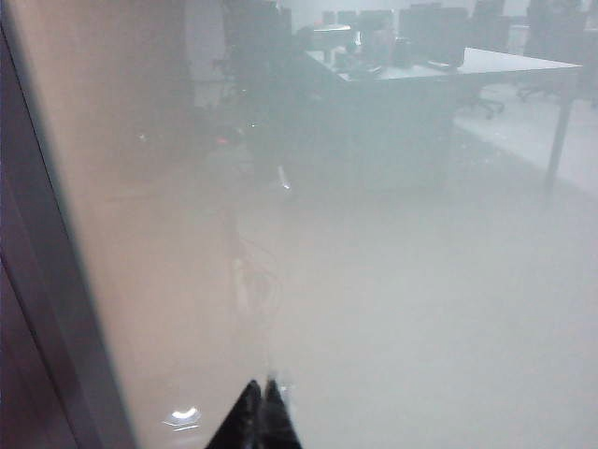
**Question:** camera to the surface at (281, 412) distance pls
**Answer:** about 8.4 centimeters

